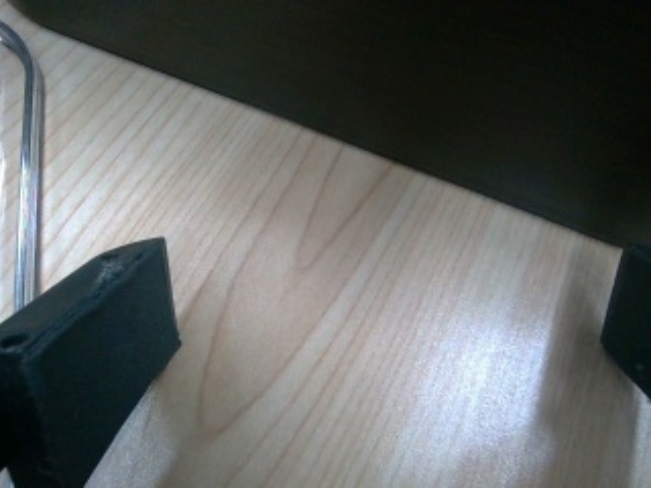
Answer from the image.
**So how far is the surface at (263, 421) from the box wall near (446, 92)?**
It's about 74 millimetres.

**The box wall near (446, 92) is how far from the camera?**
Depth: 85 millimetres.

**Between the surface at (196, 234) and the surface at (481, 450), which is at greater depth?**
The surface at (196, 234) lies farther out.

